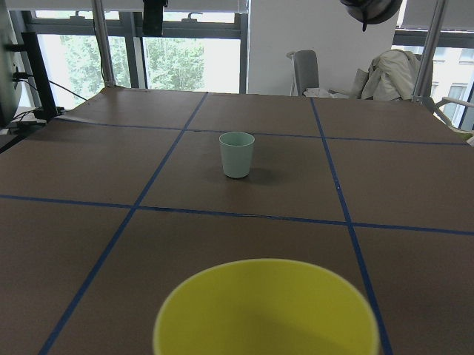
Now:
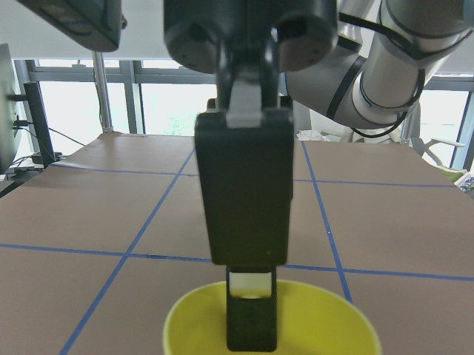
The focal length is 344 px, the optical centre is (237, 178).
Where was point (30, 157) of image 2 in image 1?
[32, 112]
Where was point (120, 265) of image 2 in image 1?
[128, 217]
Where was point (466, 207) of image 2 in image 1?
out of view
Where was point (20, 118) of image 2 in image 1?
[19, 70]
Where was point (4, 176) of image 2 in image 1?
[6, 130]
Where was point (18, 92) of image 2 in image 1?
[16, 42]
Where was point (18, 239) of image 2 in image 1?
[25, 191]
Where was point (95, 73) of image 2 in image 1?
[96, 24]
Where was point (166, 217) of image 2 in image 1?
[173, 171]
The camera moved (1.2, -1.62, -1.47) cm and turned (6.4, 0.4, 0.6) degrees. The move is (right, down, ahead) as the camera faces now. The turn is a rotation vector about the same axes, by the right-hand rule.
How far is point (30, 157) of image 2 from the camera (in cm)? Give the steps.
Same point in image 1: (32, 112)
Lens distortion: small
Without the rotation = (32, 112) rotated by (-6.4, -0.4, -0.6) degrees = (31, 153)
Shift in y = 153 - 157 = -4 px, too small to triangulate
Depth by eye ≈ 129.5 cm
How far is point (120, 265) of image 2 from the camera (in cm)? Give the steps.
Same point in image 1: (128, 217)
Lens distortion: small
Without the rotation = (128, 217) rotated by (-6.4, -0.4, -0.6) degrees = (124, 258)
Shift in y = 258 - 265 = -7 px, too small to triangulate
Depth by eye ≈ 62.7 cm
